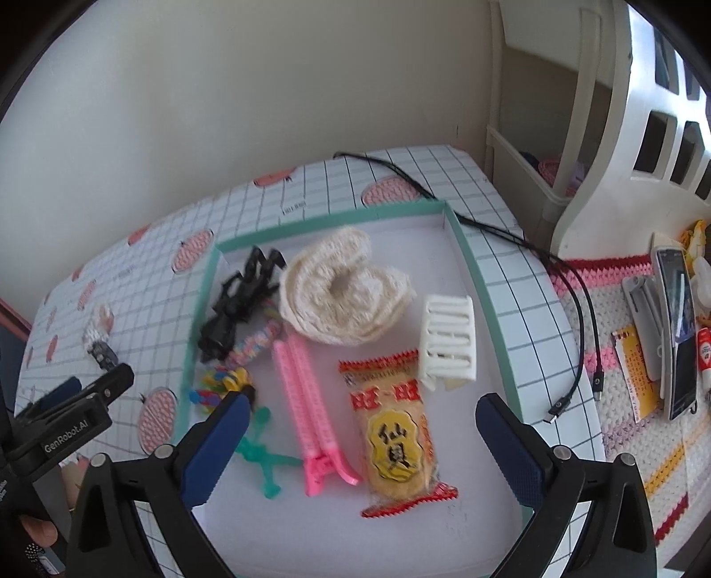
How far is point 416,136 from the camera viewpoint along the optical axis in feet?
1.25

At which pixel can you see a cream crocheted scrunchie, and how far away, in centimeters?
(347, 293), 16.9 centimeters

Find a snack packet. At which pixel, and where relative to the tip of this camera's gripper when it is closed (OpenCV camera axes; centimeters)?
(396, 436), offset (1.8, 3.1, 1.0)

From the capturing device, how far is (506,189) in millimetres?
365

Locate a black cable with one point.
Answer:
(581, 314)

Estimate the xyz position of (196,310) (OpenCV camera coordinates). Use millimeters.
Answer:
(-141, -3, 206)

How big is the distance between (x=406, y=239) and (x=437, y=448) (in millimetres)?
175

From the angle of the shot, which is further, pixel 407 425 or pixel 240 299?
pixel 240 299

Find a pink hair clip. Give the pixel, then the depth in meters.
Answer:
(307,400), 0.160 meters

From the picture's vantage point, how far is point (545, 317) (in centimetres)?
18.6

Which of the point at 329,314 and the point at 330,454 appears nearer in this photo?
the point at 330,454

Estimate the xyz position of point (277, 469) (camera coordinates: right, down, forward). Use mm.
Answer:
(-57, 106, 160)

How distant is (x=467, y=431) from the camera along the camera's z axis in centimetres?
15.6

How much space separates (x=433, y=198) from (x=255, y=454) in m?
0.28

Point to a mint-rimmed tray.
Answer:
(471, 249)

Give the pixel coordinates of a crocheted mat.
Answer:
(631, 445)

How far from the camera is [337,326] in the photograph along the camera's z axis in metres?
0.17

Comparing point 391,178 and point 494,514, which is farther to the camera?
point 391,178

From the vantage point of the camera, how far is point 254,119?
0.33 metres

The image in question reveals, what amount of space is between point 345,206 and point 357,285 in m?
0.15

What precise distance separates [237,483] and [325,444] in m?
0.09

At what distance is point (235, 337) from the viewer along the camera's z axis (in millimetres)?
196

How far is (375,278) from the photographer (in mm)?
168
